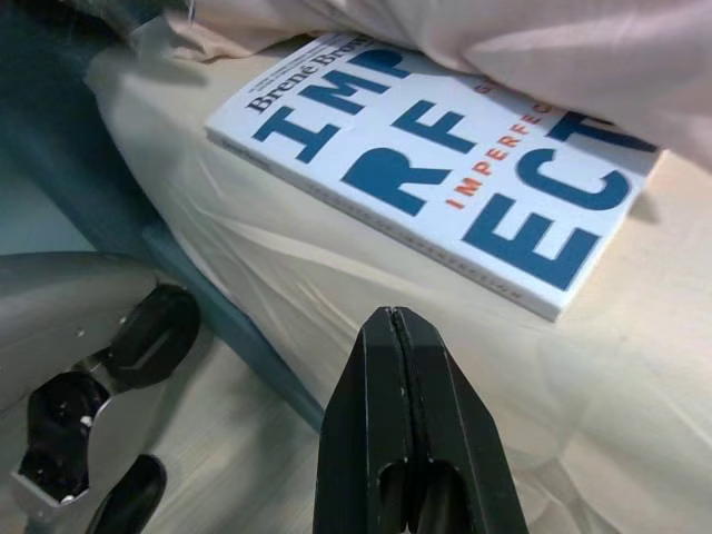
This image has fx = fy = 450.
From the lens, point <290, 273> is about 10 inches away.
Looking through the camera, point <50, 458> is about 17 inches away.
Comparing how far the book at <445, 178> and point <518, 302> are from the camera, the nearer is point <518, 302>.
By my estimate, point <69, 398> is 16 inches from the camera.
The distance from the camera to point <146, 131> exceeds that to point <544, 336> by 7 inches.
From where the picture was taken, point <299, 30> is about 11 inches away.
From the book at <445, 178> to point <518, 302> it is 2 inches.
